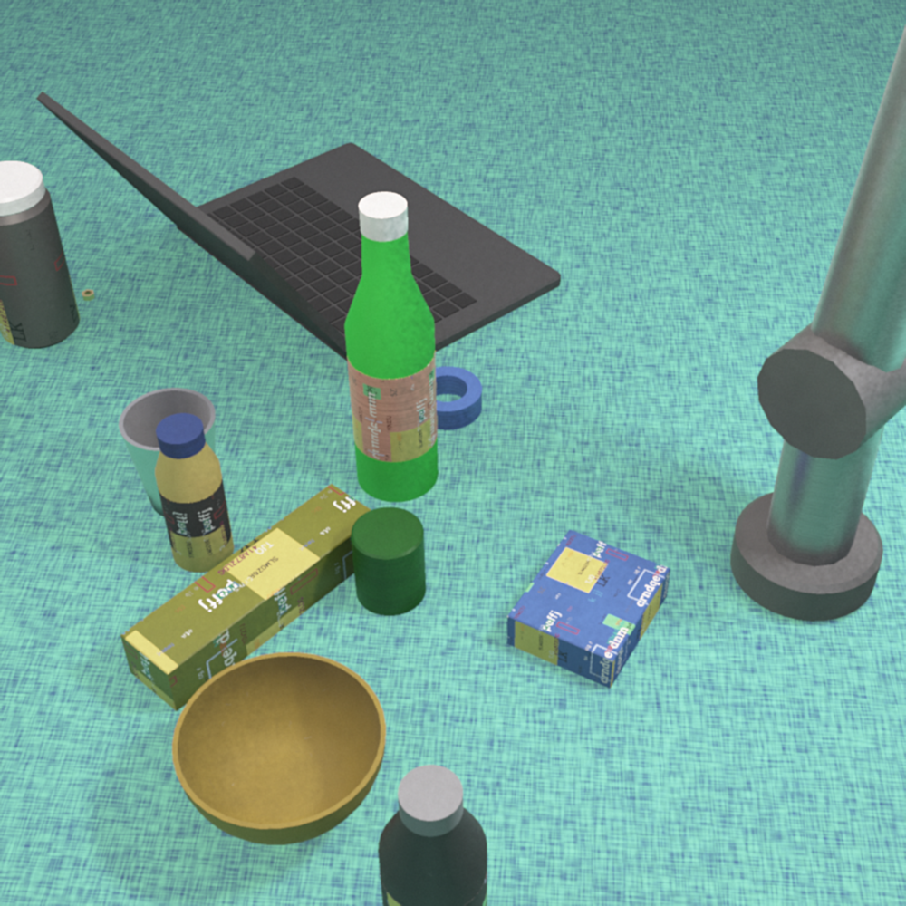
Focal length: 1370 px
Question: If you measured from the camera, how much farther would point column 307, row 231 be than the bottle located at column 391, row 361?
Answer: 0.33 meters behind.

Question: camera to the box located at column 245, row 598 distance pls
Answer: I'd say 0.87 meters.

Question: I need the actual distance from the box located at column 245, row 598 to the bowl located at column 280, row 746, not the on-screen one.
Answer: 0.10 meters

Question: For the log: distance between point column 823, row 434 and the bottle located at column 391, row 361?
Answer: Approximately 0.28 meters.

